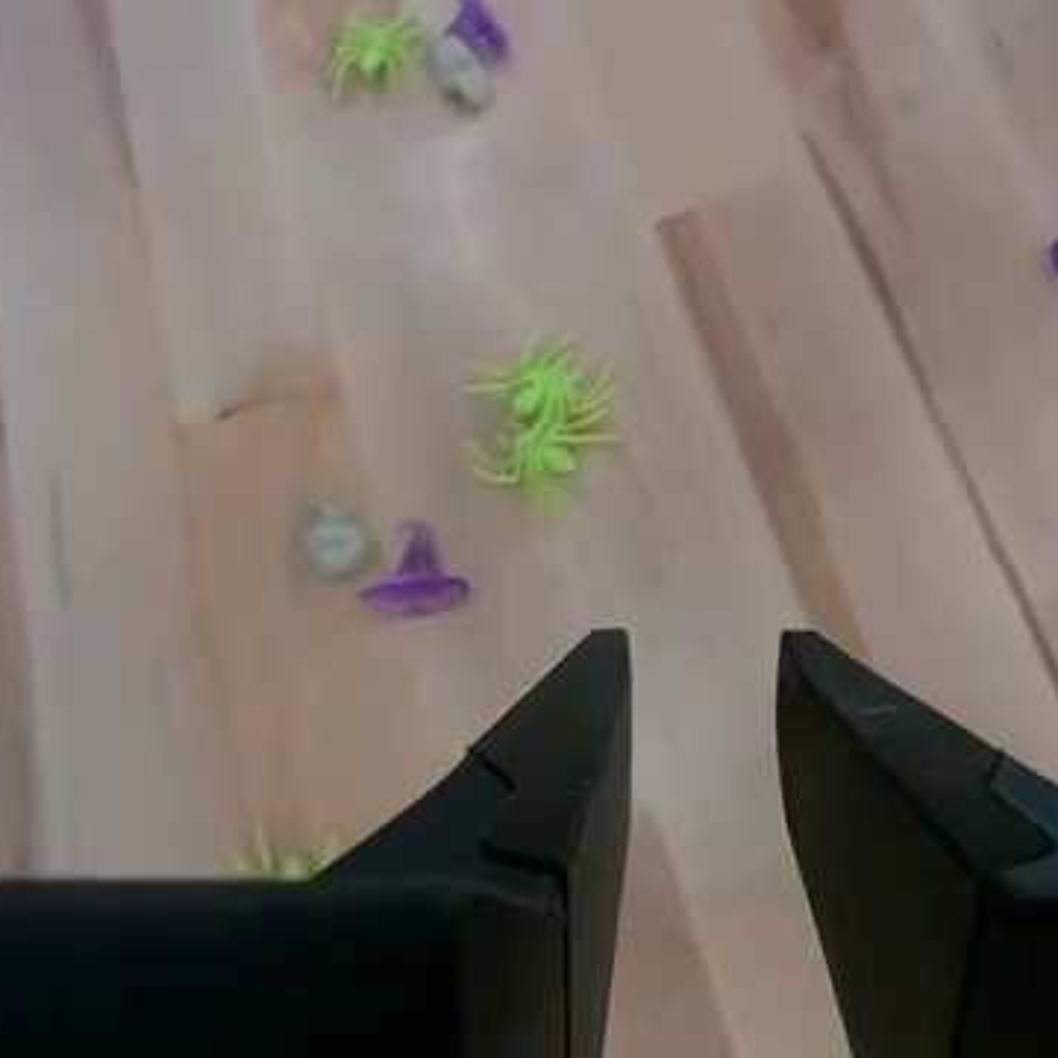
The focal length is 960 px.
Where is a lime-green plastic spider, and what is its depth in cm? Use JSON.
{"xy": [380, 63], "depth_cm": 26.5}
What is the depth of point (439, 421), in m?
0.232
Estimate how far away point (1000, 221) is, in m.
0.231
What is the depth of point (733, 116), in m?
0.248
